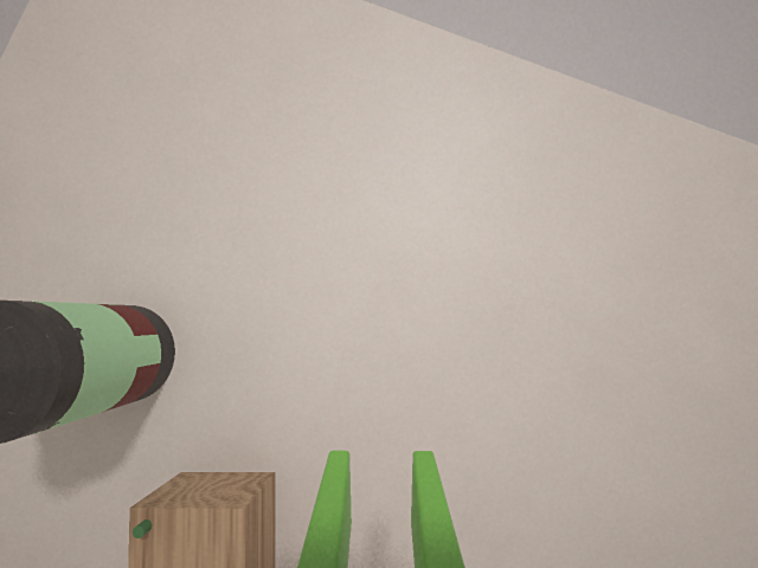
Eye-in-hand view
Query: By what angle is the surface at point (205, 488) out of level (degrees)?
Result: 90°
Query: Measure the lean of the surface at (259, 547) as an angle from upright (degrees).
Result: 0°
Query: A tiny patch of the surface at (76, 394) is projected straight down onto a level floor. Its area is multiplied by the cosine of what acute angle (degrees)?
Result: 89°
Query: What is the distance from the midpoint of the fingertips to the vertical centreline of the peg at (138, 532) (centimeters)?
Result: 13.2 centimeters
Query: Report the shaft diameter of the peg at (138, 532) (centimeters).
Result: 0.6 centimeters
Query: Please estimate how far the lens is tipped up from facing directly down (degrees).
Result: 6°
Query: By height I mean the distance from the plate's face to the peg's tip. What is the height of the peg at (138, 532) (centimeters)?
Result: 0.6 centimeters
